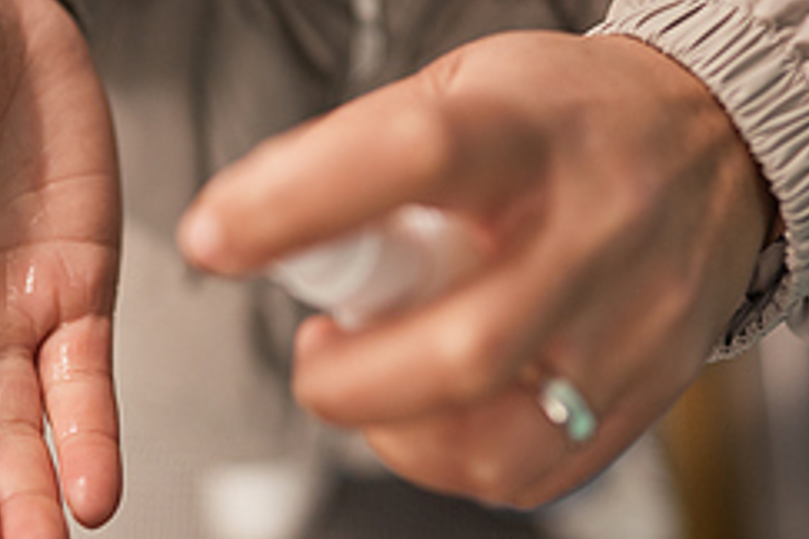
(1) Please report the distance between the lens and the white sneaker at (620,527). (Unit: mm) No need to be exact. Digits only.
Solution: 836
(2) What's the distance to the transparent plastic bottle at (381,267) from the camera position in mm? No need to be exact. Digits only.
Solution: 333
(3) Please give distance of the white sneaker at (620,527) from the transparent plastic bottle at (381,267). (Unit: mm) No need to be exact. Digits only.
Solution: 557
